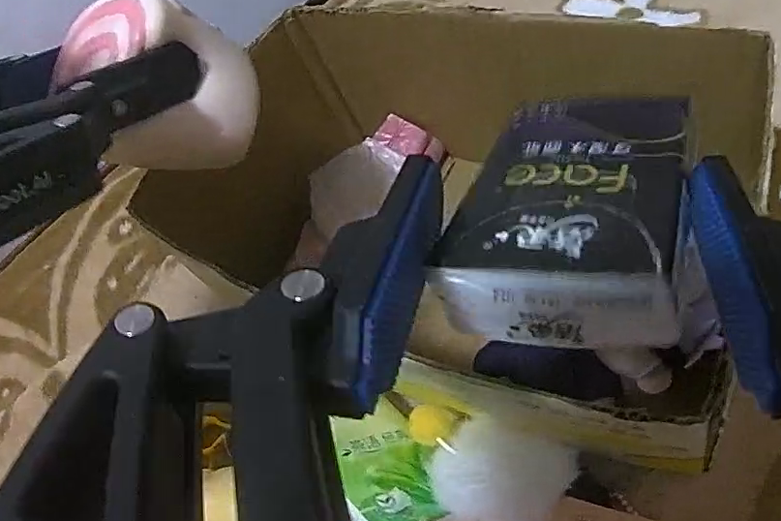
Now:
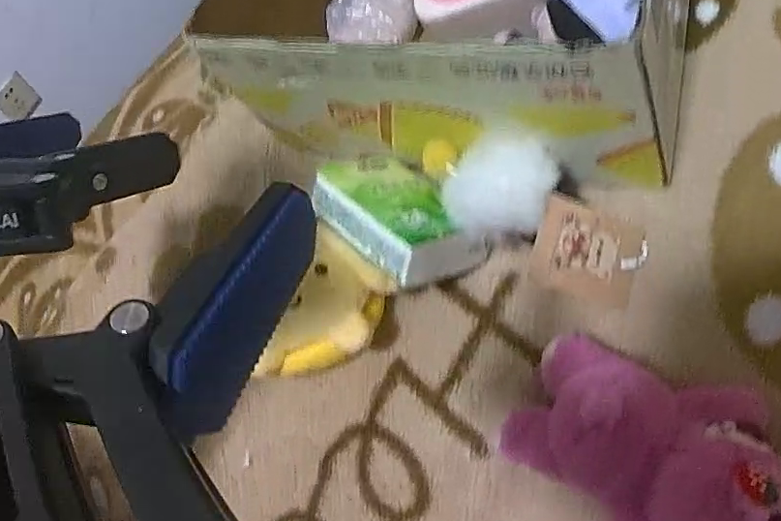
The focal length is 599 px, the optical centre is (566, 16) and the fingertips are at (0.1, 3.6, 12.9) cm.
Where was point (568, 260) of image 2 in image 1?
out of view
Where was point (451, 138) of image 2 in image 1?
[448, 407]
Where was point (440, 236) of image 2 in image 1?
out of view
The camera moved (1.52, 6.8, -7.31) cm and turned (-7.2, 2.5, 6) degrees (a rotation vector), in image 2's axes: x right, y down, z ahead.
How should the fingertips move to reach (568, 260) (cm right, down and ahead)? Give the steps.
In image 1: out of view, so can't triangulate
Depth by eye: about 23.8 cm
Right of the camera: about 0.1 cm
Down from the camera: about 10.4 cm
From the fingertips = (right, down, depth) - fingertips = (0.1, 10.4, 23.8) - (0.1, 3.6, 12.9) = (0.0, 6.8, 10.9) cm
Is that point where the fingertips would close? no
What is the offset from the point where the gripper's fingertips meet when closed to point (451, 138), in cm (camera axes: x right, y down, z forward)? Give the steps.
In image 1: (448, 407)
Lens distortion: too large to triangulate
Depth by eye: about 27.6 cm
Right of the camera: about -5.5 cm
Down from the camera: about 5.8 cm
From the fingertips = (right, down, depth) - fingertips = (-5.5, 5.8, 27.6) - (0.1, 3.6, 12.9) = (-5.6, 2.2, 14.7) cm
Is that point where the fingertips would close? no
